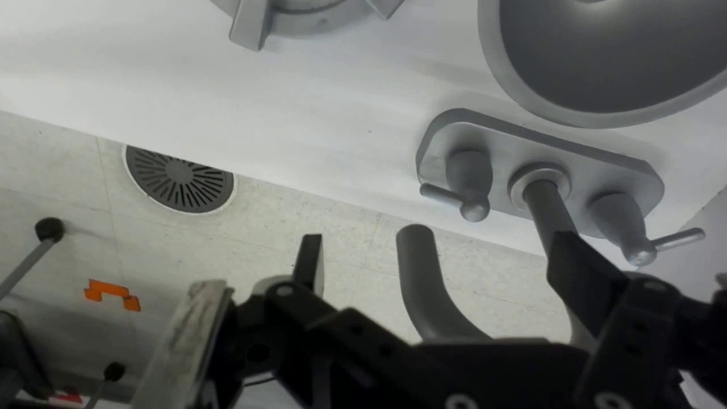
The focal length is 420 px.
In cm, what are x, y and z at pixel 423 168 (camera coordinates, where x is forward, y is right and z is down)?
(28.5, 4.1, -2.5)

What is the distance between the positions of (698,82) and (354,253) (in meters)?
0.923

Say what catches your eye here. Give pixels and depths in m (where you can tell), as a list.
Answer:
- stem [545,207]: 0.254 m
- sink [568,116]: 0.253 m
- floor [352,245]: 1.094 m
- grey faucet [426,284]

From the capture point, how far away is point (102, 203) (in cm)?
111.0

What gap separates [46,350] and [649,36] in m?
2.091

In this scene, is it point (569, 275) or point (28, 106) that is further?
point (28, 106)

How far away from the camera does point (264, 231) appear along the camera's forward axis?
1090 mm

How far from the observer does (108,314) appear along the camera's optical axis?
1.429 m

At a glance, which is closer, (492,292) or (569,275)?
(569,275)

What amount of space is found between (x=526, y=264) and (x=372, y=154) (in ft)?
2.848

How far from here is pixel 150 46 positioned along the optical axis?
289 millimetres

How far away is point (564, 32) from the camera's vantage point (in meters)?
0.243

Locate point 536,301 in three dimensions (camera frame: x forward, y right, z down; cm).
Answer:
(113.8, 46.8, 26.1)

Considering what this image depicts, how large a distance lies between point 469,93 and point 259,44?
5.38 inches

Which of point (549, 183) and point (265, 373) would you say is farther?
point (549, 183)

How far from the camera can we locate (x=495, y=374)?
0.086 m

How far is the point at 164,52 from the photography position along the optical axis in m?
0.290

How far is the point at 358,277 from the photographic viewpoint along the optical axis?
1.173 meters
